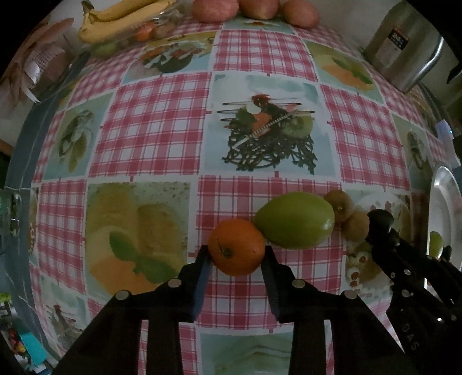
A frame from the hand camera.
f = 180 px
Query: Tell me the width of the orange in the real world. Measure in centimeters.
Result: I'd say 3.6 cm.
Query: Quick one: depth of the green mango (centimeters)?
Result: It's 9.9 cm away.
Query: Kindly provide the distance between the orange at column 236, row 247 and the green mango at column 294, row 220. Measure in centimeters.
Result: It's about 3.7 cm.
